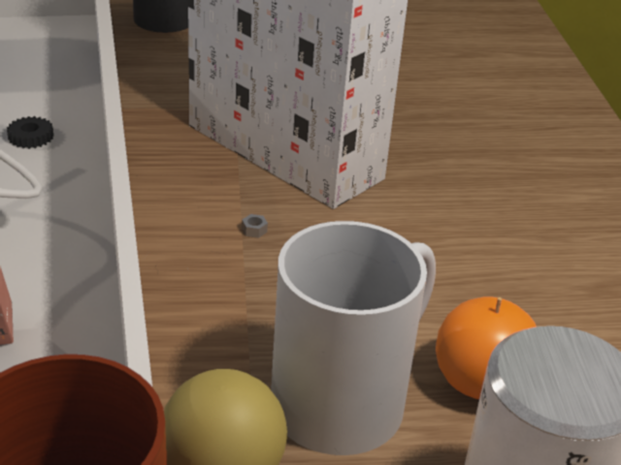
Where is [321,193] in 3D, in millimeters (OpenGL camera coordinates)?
(8, 29, -766)

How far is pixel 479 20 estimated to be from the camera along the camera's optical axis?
1049 millimetres

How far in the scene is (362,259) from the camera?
58.7cm

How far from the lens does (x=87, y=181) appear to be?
0.769 m

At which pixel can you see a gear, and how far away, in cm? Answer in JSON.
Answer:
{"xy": [30, 132], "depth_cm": 80.2}

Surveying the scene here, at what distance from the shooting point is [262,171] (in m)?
0.801

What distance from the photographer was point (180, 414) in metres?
0.515

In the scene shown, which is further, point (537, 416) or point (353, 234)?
point (353, 234)

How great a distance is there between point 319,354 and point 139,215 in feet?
0.845

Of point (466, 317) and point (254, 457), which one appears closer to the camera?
point (254, 457)

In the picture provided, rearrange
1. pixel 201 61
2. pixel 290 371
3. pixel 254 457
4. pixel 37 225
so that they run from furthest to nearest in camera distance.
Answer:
pixel 201 61 > pixel 37 225 > pixel 290 371 > pixel 254 457

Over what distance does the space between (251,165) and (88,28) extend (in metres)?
0.271

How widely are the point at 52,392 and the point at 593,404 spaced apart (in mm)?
247

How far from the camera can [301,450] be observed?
1.892 feet

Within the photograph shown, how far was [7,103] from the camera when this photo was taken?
853 mm

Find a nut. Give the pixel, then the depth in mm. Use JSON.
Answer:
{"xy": [254, 226], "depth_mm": 729}

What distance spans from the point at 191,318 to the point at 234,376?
13.6cm

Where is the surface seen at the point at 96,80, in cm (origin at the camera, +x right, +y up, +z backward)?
(-18.5, 13.2, -89.2)

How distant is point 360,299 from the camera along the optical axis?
0.605m
